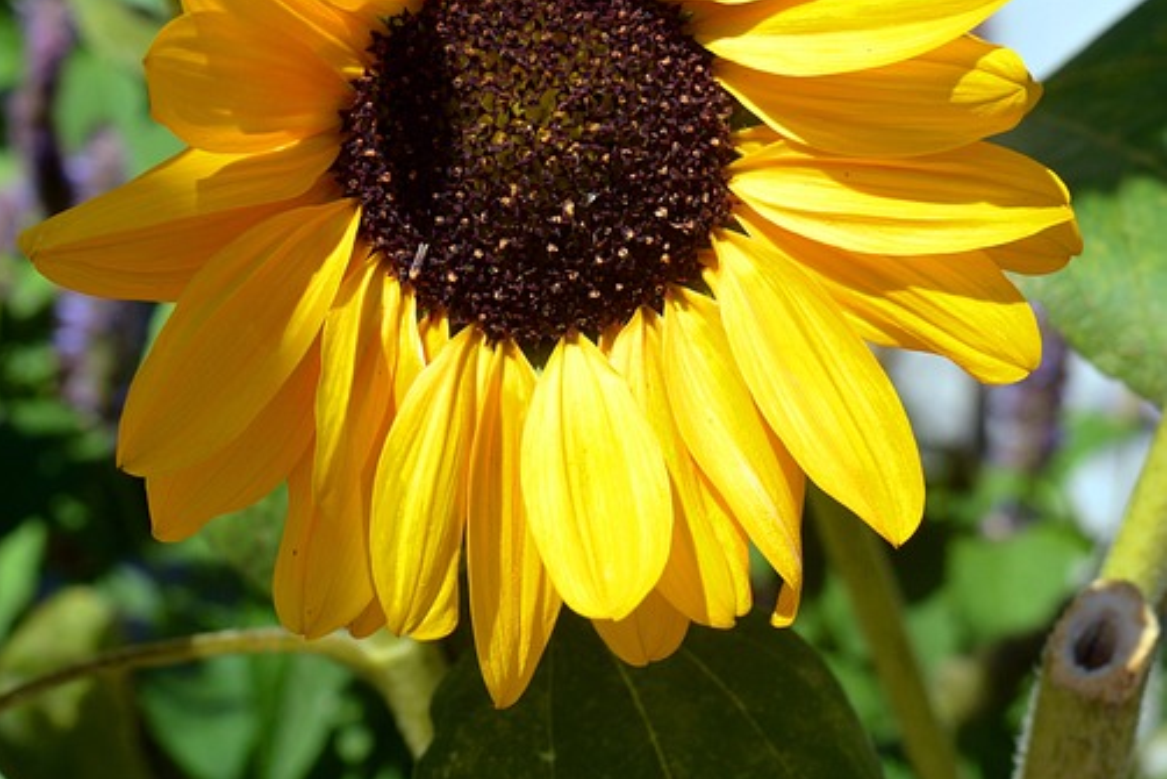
Question: Find the distance between the green stem at [196, 647] and the camera. (Unit: inches)
Answer: about 16.6 in

Question: How much distance separates the camera from the surface at [938, 159], in inches?
Answer: about 14.7 in

Question: Please compute the straight-line distance between the flower disc florets at [540, 147] and the green stem at [196, 647]. (Unit: inches)
Answer: about 3.3 in

Question: Where along the depth axis is the sunflower at [563, 180], counting from the camera, in inches?
Answer: about 15.7 in

Question: What's the depth to the flower disc florets at [540, 147], in inches?
Answer: about 15.7 in

Question: Let me know the depth of the surface at [228, 94]. (Unit: inches)
Answer: about 14.4 in

